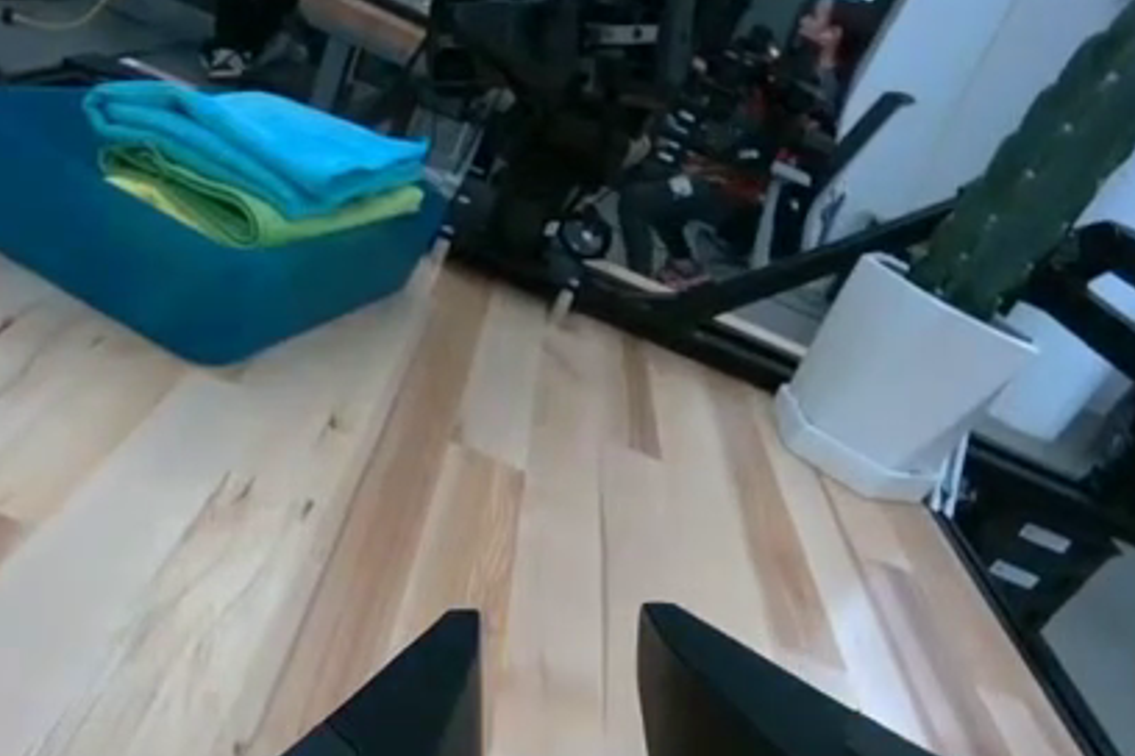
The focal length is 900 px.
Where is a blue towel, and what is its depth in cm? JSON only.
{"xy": [251, 137], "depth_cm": 44.8}
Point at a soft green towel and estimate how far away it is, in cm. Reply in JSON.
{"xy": [207, 204], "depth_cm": 44.8}
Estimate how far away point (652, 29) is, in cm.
52.1
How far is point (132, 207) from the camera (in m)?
0.420
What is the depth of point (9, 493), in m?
0.326
